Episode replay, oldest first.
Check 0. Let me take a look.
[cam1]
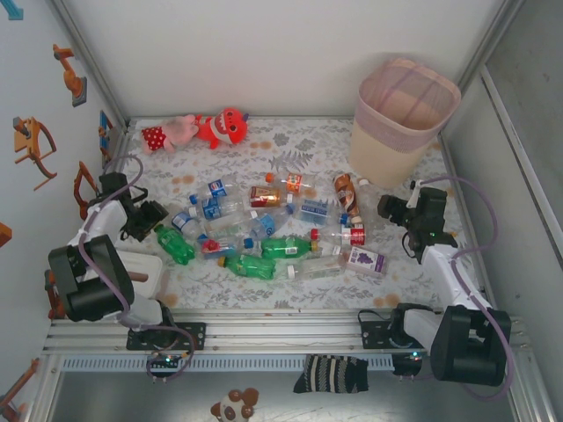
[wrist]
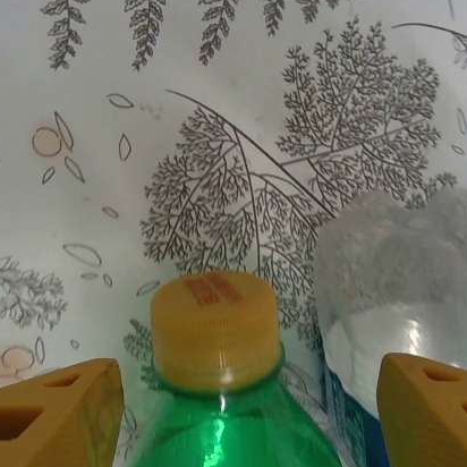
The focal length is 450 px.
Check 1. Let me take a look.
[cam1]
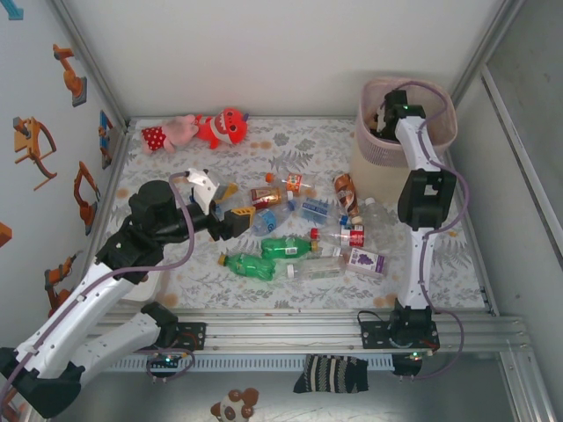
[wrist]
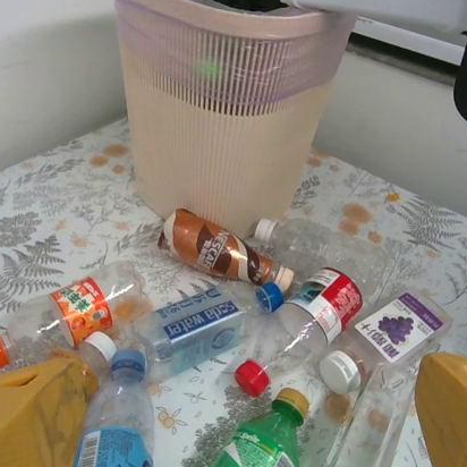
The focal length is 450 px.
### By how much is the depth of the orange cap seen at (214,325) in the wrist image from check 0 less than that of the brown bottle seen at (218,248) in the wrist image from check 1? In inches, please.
16.6 inches

